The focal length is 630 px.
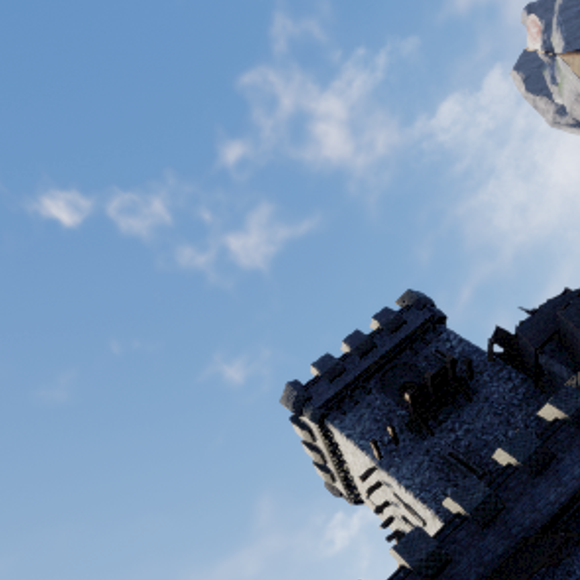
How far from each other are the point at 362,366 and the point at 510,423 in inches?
381

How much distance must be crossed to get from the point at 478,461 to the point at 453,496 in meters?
8.66

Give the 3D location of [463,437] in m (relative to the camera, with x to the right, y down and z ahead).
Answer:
(9.47, 8.05, 32.41)

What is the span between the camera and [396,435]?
32850 millimetres

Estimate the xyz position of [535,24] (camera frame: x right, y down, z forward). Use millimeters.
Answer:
(20591, -21507, 53025)

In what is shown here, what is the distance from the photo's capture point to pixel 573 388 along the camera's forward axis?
25.1m

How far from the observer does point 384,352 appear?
38108 mm

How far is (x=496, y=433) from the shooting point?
31931mm

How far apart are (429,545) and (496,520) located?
284 centimetres

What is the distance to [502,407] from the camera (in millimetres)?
33026

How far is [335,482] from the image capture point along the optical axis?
42134 mm

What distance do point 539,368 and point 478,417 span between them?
424 centimetres

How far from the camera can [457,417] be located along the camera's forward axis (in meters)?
33.5

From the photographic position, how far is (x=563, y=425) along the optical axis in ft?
80.3

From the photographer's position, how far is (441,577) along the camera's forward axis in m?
21.4

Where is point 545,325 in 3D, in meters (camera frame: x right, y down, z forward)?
(14.26, 2.02, 33.34)

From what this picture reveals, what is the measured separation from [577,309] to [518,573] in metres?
15.2
